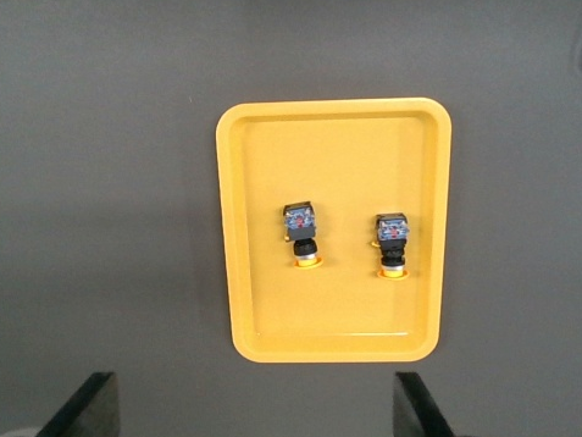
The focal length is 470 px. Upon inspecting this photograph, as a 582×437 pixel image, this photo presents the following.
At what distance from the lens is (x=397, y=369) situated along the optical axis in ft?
2.140

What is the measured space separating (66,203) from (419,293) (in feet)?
1.547

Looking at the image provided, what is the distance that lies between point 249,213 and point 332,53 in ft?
0.702

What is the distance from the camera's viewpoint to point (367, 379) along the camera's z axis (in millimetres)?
658

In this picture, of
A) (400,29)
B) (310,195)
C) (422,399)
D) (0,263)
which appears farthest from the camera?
(0,263)

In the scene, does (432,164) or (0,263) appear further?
(0,263)

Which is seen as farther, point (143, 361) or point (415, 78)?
point (143, 361)

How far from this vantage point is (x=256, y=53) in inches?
21.41

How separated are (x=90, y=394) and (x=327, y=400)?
59.0cm

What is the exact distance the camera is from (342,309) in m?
0.629

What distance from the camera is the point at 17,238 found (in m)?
0.619

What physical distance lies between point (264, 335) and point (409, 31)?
420mm

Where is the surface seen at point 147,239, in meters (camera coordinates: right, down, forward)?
(-0.189, 0.028, 0.613)

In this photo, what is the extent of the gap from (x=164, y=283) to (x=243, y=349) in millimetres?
138

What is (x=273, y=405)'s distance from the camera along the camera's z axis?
2.219 feet

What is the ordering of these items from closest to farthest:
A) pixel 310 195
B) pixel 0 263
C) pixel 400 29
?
pixel 400 29
pixel 310 195
pixel 0 263

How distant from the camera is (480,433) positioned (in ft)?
2.218

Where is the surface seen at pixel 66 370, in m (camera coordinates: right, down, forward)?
(-0.328, 0.222, 0.674)

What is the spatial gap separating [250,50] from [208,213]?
203 mm

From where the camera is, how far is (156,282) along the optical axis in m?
0.630

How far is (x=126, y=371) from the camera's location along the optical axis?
670 millimetres

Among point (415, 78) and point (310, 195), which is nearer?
point (415, 78)

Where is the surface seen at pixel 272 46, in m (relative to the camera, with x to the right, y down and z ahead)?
(-0.021, -0.196, 0.541)
